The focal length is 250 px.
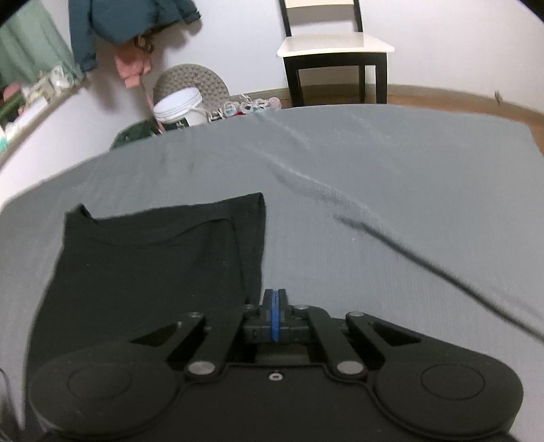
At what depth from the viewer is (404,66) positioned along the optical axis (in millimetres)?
1026

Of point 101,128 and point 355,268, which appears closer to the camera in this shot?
point 355,268

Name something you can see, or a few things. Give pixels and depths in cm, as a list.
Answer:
- white seat (335,46): 69.9 cm

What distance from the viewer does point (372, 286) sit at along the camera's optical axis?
15.0 centimetres

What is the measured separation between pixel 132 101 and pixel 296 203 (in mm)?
1582

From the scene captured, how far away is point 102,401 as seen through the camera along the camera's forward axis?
0.134 feet

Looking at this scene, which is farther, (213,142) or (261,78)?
(261,78)

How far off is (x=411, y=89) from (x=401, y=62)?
18.8cm

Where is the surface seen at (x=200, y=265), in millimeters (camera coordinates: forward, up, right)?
(148, -19, -46)

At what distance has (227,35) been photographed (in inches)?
39.63

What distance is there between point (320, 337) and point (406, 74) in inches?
61.03

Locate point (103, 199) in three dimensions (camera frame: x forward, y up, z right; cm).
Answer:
(29.2, 4.9, -24.3)

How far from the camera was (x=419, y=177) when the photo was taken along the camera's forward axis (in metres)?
0.194

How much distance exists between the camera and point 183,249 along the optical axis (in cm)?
15.9

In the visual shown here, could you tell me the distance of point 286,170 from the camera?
0.750 ft

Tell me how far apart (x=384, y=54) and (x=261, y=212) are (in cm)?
87.2

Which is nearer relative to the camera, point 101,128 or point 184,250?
point 184,250

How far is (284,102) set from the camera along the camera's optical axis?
1.297m
